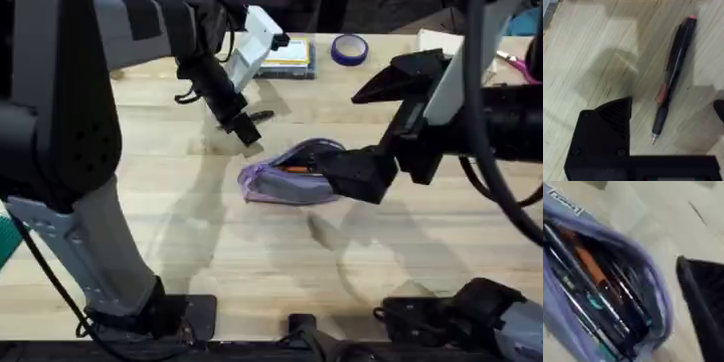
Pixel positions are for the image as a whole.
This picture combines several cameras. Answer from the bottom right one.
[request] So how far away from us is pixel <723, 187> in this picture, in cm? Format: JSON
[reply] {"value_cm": 49.8}
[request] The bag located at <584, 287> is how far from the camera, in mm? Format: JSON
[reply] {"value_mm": 417}
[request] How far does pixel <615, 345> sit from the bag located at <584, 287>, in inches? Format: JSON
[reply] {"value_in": 2.5}
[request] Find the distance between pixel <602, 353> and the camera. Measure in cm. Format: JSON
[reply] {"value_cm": 41.3}
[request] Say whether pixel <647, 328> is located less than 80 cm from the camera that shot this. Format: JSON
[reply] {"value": true}
